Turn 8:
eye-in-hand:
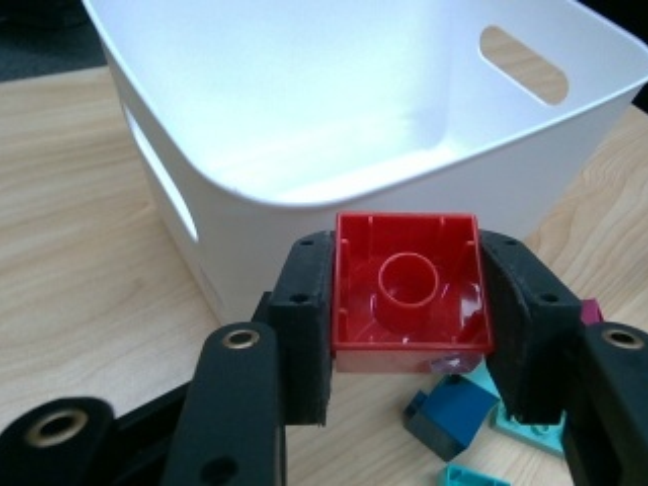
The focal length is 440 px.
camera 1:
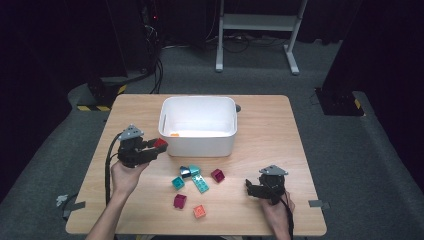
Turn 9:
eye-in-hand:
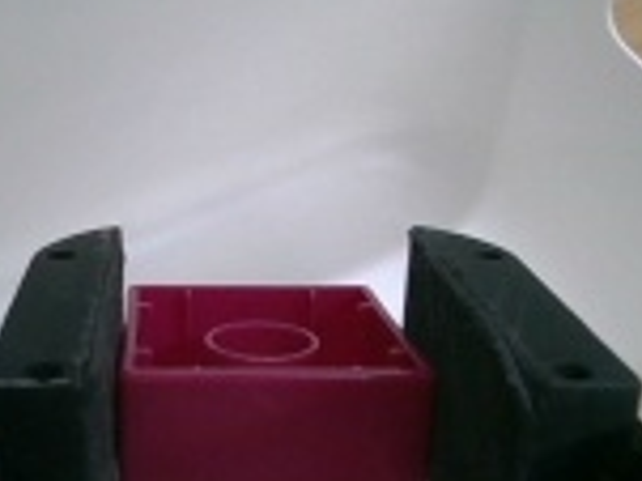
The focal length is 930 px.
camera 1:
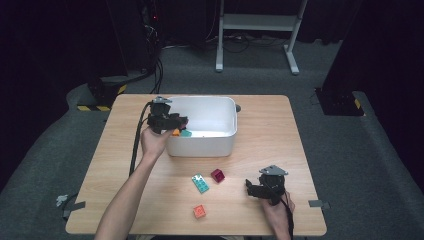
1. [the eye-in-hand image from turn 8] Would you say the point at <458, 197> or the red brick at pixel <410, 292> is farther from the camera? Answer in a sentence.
Of the pair the point at <458, 197> and the red brick at pixel <410, 292>, the one farther out is the point at <458, 197>.
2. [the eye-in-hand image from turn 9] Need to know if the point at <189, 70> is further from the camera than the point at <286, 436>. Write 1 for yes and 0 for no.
1
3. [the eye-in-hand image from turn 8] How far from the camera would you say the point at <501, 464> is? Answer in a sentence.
The point at <501, 464> has a depth from the camera of 22.8 cm.
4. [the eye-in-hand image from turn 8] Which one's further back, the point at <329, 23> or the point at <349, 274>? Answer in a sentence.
Between the point at <329, 23> and the point at <349, 274>, the more distant from the lens is the point at <329, 23>.
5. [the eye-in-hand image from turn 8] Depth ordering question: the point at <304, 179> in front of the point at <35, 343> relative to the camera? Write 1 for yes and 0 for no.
0
